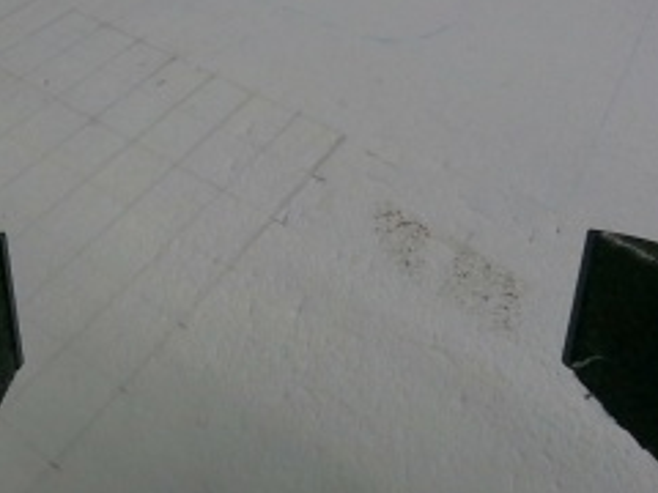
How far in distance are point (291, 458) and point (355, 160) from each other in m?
0.11

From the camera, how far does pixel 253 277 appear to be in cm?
17.5

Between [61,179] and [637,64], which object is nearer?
[61,179]

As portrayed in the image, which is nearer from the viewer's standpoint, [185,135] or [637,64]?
[185,135]

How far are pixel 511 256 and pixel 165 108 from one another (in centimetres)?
12.9

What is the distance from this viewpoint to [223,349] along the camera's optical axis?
0.522ft

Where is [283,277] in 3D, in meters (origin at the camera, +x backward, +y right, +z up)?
(-0.176, -0.014, -0.009)

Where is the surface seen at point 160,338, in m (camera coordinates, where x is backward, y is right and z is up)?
(-0.158, -0.046, -0.025)

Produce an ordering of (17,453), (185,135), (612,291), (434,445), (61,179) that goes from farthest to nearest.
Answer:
(185,135), (61,179), (434,445), (17,453), (612,291)

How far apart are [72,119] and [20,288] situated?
0.243ft

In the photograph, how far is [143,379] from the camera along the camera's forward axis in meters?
0.15

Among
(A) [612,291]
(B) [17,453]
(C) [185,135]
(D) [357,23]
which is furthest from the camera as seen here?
(D) [357,23]

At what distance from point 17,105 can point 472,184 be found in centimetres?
16.5

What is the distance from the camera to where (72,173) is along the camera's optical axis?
18.8cm

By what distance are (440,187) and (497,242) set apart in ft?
0.09

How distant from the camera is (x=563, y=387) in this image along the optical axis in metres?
0.17

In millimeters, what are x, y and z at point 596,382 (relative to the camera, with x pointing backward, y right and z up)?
(-96, 39, -20)

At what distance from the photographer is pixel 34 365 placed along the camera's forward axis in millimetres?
147

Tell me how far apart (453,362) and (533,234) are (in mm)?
57

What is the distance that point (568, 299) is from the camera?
18.8cm

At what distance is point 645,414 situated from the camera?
0.09 metres

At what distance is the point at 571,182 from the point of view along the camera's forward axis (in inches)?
8.64

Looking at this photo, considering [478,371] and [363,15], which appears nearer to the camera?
[478,371]
